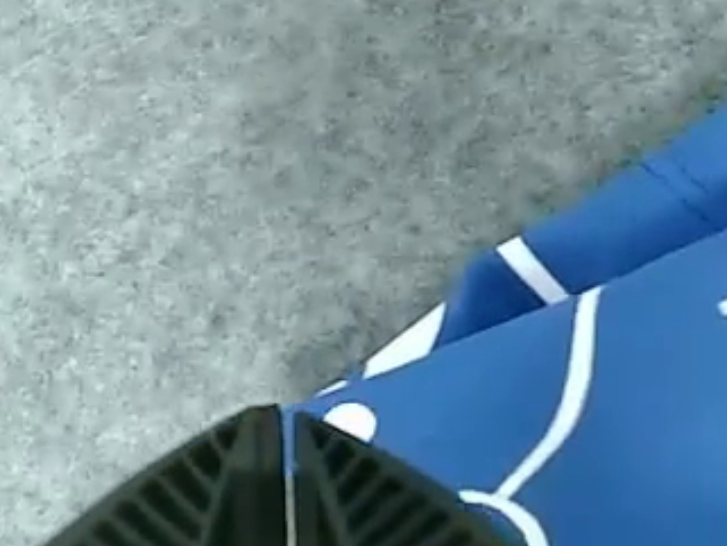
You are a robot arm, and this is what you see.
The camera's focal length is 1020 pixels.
the spot at x=19, y=447 depth value - 8.7 inches
the spot at x=716, y=130 distance to camera - 7.5 inches
measured depth of the spot at x=216, y=393 - 8.5 inches
depth at the spot at x=270, y=485 - 4.8 inches
the spot at x=66, y=506 z distance from camera - 8.6 inches
estimated depth of the spot at x=553, y=41 - 8.3 inches
